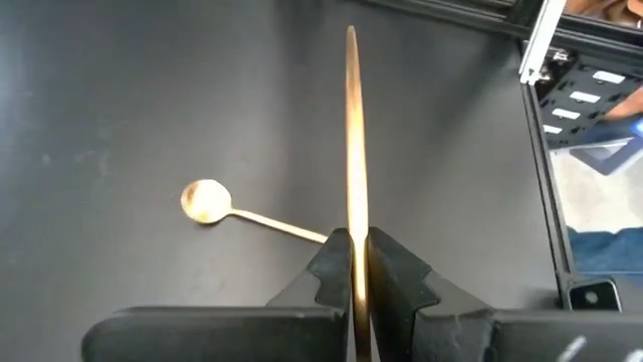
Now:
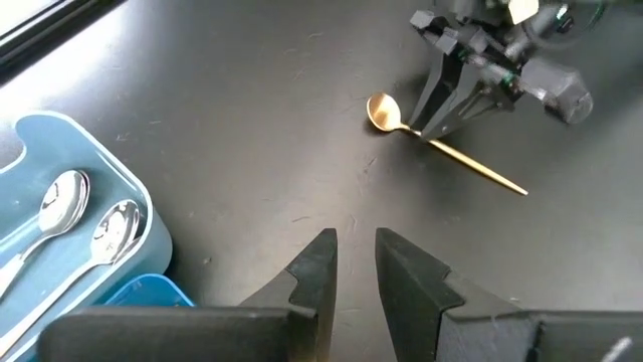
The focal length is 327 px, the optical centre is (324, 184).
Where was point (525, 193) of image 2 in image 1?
hidden
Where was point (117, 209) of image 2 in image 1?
out of view
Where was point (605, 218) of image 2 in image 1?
[449, 261]
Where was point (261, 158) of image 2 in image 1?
[51, 314]
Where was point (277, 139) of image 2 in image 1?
[73, 280]
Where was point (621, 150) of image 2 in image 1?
[452, 180]
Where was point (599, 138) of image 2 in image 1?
[432, 173]
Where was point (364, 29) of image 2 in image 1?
[175, 107]
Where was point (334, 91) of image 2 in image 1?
[143, 194]
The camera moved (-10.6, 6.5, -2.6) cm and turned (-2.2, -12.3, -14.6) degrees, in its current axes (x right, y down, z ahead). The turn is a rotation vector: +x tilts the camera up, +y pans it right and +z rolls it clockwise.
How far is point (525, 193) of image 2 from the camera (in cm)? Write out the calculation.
Same point in image 1: hidden, so can't triangulate
Estimated depth ≈ 31.3 cm
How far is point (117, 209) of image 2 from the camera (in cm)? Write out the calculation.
Same point in image 1: out of view, so can't triangulate
Estimated depth ≈ 25.4 cm
